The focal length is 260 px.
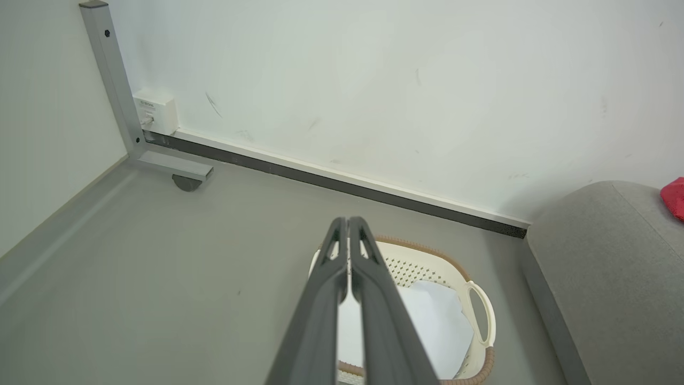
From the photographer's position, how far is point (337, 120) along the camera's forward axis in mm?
653

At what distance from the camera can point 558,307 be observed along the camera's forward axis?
1.754ft

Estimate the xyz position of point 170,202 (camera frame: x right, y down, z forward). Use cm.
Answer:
(-41.8, -0.4, 62.3)

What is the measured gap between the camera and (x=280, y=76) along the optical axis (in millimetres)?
598

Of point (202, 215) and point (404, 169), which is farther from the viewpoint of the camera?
point (404, 169)

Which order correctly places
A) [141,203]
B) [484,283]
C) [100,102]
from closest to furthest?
[100,102]
[141,203]
[484,283]

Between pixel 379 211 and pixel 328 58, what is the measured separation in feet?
1.396

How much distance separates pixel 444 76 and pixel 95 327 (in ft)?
2.648

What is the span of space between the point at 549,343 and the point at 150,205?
0.989m

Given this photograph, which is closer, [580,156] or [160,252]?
[160,252]

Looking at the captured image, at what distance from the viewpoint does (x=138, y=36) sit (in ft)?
1.858

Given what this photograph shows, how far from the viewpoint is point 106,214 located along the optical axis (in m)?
0.559

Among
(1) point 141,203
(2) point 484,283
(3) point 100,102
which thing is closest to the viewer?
(3) point 100,102

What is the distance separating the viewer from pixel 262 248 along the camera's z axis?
0.592m

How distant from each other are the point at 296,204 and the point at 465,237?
20.22 inches

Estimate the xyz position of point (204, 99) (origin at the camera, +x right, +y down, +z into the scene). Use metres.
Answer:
(-0.352, -0.266, 0.654)

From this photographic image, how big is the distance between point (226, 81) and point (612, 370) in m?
0.951

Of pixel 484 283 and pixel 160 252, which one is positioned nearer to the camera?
pixel 160 252

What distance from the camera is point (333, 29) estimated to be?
0.522m

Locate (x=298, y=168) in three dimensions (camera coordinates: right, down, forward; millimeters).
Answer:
(-124, -103, 747)

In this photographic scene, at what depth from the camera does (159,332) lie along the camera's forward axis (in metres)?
0.429

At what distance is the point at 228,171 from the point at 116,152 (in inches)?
10.03

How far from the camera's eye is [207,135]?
2.370 ft
